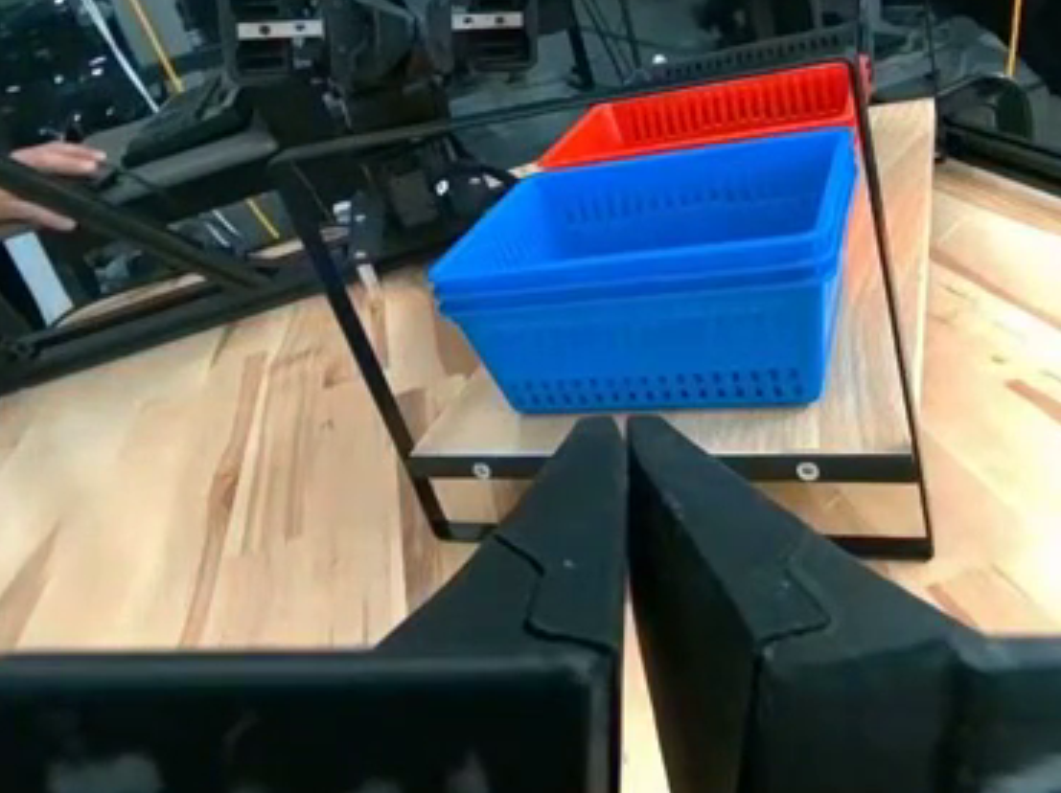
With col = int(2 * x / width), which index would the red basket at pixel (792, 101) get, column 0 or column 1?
column 1

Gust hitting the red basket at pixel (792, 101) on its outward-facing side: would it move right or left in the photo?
left

